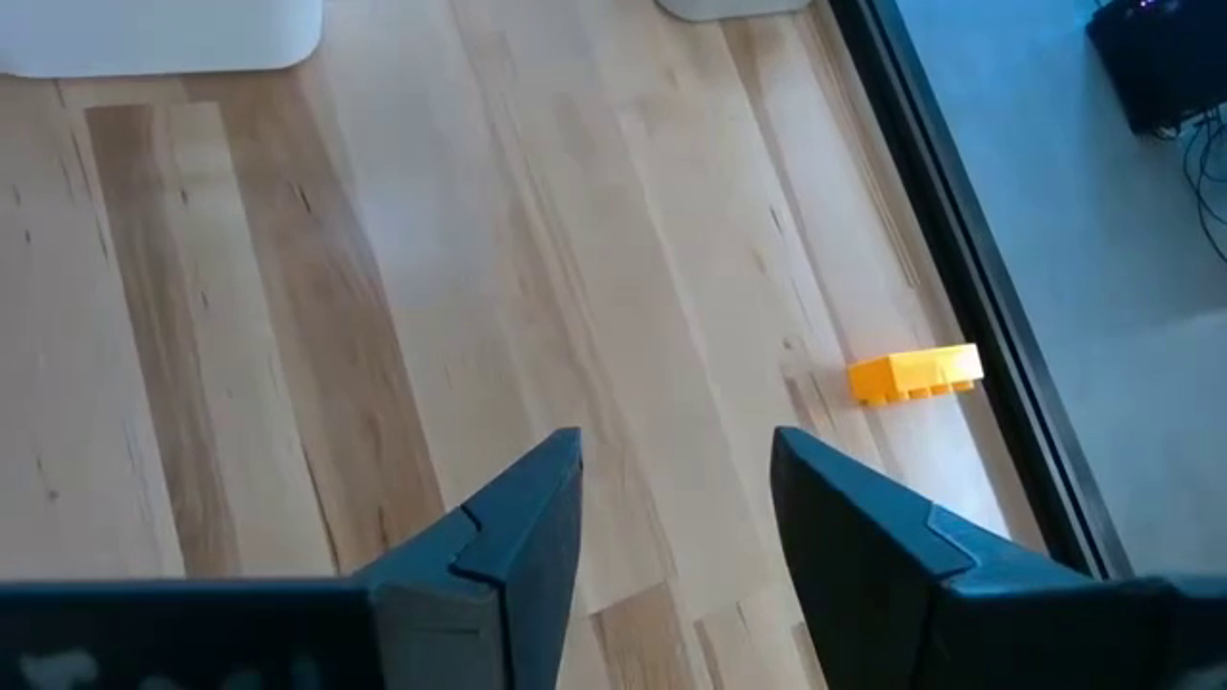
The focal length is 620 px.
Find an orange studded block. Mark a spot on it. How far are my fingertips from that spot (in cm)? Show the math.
Where the fingertips would meet: pixel (684, 452), depth ≈ 10.9 cm
Orange studded block: pixel (902, 376), depth ≈ 31.5 cm
Ahead = object depth − fingertip depth = 31.5 − 10.9 = 20.6 cm
Right of the fingertips ≈ 13.1 cm
Down from the fingertips ≈ -0.3 cm
Straight-line distance = √(ahead² + right² + down²) = √(20.6² + 13.1² + (-0.3)²) = 24.4 cm
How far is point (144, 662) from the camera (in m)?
0.036
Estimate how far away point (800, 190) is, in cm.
36.1
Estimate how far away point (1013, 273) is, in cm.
178.0
